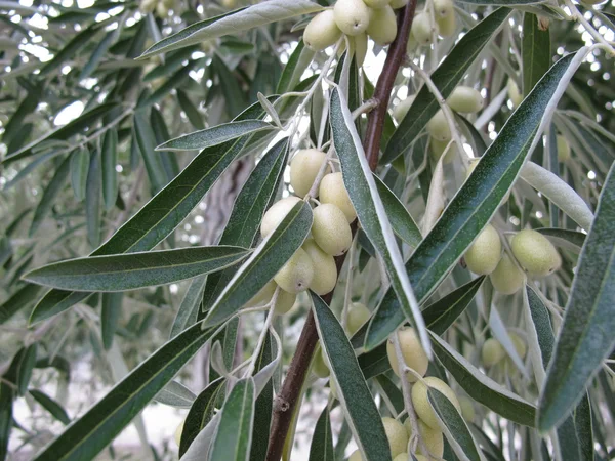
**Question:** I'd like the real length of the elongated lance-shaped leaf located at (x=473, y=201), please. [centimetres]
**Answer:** 7 centimeters.

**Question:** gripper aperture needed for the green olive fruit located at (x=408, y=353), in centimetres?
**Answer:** 1 centimeter.

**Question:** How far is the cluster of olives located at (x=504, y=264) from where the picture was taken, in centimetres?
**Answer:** 22 centimeters.

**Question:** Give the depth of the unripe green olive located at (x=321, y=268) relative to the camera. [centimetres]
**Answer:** 20 centimeters.

